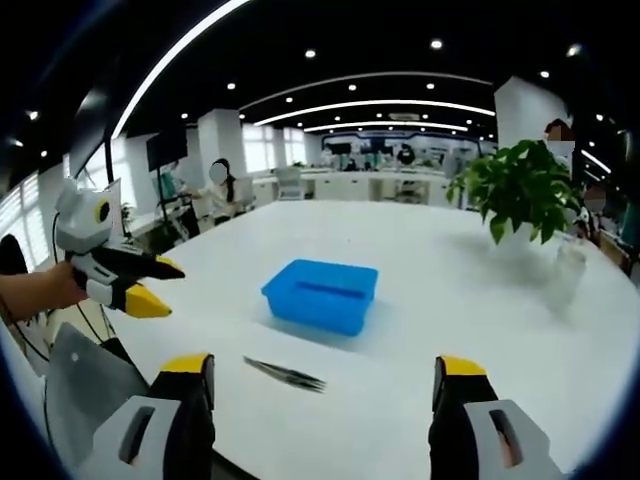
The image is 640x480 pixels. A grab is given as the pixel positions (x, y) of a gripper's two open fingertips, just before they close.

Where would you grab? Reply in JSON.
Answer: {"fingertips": [[350, 308], [386, 311]]}

